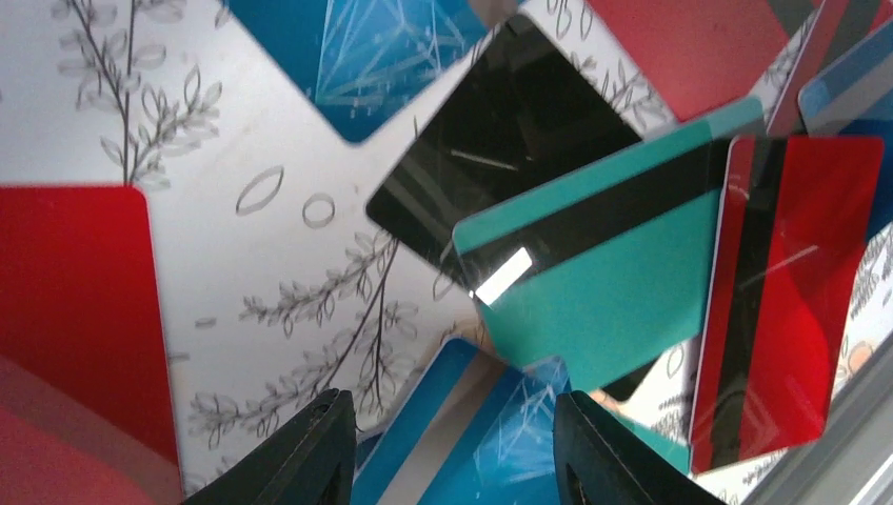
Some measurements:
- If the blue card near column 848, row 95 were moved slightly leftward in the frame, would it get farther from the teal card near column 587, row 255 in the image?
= no
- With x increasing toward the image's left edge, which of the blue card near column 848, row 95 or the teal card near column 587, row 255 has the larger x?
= the teal card
